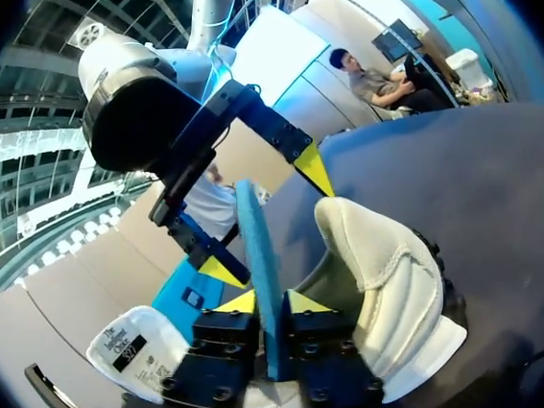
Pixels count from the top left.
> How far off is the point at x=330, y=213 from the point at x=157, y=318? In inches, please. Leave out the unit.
5.2
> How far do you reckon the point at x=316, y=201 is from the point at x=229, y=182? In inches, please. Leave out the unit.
79.0
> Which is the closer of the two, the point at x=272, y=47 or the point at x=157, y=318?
point at x=157, y=318
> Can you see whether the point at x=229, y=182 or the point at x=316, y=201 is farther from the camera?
point at x=229, y=182
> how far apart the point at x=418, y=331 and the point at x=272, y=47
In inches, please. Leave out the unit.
75.2
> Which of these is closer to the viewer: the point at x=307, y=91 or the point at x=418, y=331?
point at x=418, y=331
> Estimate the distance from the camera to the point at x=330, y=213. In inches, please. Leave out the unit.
3.2
